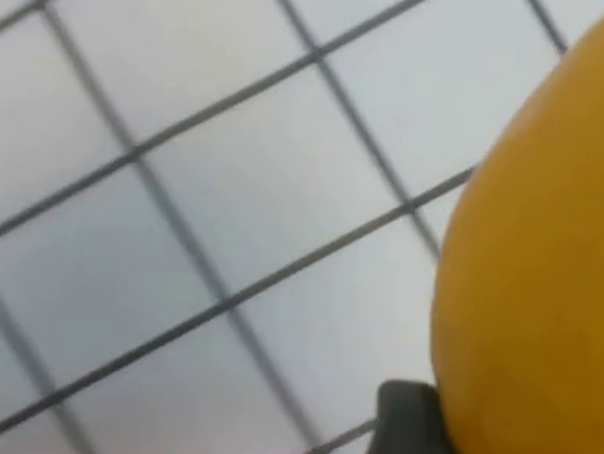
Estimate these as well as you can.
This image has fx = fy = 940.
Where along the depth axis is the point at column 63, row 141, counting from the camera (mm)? 213 millimetres
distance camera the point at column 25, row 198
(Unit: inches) 8.4 inches
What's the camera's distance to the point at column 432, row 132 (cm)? 20.4 centimetres
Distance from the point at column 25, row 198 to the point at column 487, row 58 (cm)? 10.6 centimetres
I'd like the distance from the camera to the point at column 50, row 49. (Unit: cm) 21.3 centimetres
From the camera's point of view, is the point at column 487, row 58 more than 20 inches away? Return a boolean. false
